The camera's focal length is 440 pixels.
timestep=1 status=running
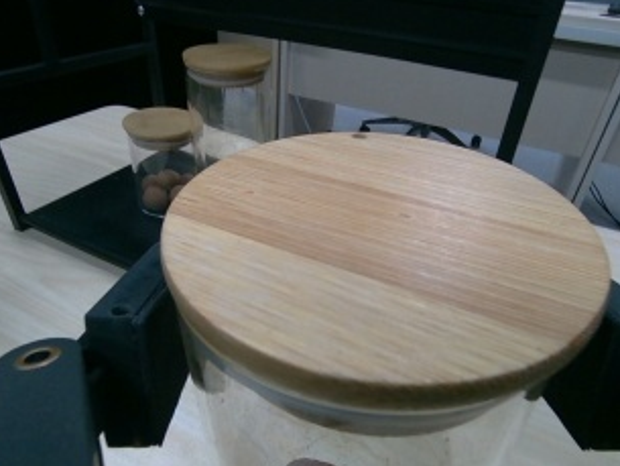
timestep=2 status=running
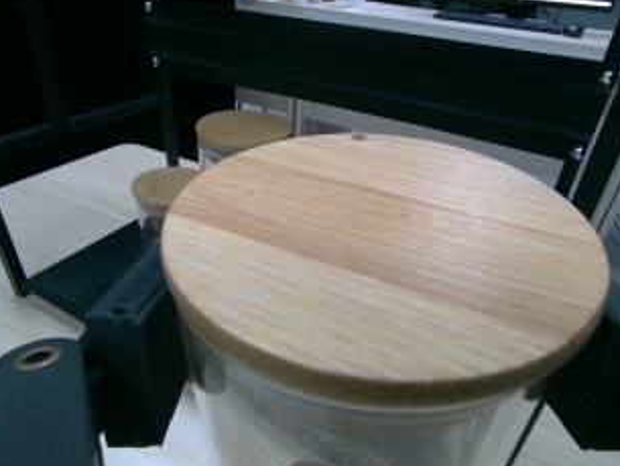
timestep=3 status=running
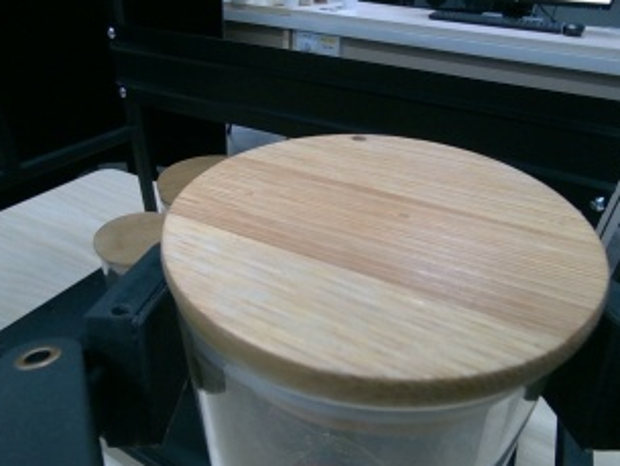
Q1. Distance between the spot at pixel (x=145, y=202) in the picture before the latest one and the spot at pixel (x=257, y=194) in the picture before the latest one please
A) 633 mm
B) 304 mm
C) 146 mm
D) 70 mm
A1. B) 304 mm

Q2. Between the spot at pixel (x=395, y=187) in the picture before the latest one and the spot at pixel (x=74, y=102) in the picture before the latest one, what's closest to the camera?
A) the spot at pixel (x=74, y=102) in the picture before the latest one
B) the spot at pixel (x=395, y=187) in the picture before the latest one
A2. B) the spot at pixel (x=395, y=187) in the picture before the latest one

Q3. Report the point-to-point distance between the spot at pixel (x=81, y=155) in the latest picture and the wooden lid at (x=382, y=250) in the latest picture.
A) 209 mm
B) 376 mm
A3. B) 376 mm

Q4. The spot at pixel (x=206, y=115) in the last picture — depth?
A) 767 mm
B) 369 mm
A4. B) 369 mm

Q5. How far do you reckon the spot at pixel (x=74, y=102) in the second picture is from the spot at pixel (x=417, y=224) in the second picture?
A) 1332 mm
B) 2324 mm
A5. A) 1332 mm

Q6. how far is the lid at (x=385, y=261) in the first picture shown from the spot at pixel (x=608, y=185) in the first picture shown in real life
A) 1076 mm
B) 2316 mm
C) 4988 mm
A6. B) 2316 mm

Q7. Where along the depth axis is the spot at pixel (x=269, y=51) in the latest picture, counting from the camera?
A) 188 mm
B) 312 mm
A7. B) 312 mm

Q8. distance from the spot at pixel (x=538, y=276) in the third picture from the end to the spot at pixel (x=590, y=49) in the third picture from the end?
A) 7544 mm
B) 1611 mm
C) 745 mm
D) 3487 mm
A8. B) 1611 mm

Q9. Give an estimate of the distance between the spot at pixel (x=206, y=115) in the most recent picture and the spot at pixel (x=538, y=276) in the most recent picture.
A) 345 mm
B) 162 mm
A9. A) 345 mm

